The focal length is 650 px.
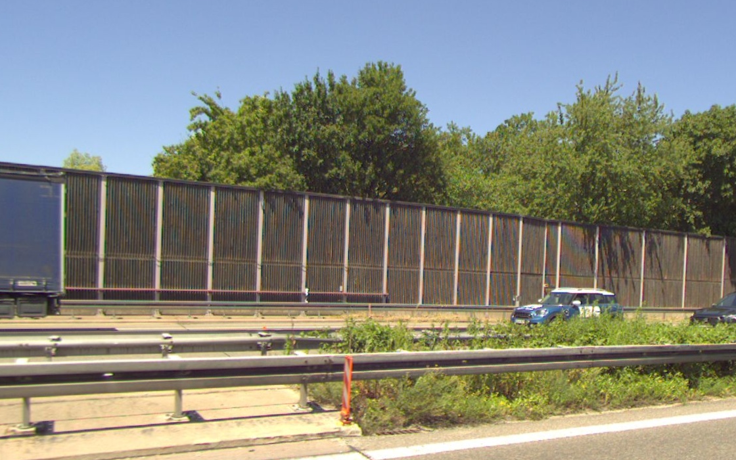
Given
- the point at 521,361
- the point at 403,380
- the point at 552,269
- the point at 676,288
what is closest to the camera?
the point at 403,380

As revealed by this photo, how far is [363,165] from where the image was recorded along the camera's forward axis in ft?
97.7

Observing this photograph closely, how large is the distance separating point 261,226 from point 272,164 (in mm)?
2729

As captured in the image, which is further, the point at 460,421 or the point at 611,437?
the point at 460,421

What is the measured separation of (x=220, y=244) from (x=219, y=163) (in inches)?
145

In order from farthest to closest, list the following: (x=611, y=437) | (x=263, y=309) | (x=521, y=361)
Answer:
(x=263, y=309), (x=521, y=361), (x=611, y=437)

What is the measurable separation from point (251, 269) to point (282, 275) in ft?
4.47

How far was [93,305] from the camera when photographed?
17.8 meters

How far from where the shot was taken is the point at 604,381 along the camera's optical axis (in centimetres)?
897

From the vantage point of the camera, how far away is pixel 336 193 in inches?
1160

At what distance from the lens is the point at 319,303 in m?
27.5

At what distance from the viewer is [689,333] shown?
33.9 feet

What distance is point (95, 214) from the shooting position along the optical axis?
17933 mm

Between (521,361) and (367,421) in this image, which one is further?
(521,361)

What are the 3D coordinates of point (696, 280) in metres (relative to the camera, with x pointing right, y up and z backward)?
(22.03, -3.16, -41.70)

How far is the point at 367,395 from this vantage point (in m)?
6.85

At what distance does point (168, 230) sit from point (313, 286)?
6.42 meters

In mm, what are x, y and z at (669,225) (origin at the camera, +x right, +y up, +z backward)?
(21007, 358, -43795)

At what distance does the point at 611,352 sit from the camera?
9116 mm

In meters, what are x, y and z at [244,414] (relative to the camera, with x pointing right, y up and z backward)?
(-1.30, -1.88, -6.83)

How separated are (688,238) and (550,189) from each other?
1104 centimetres

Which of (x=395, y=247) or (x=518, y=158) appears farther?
(x=518, y=158)

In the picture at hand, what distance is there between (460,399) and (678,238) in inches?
1523
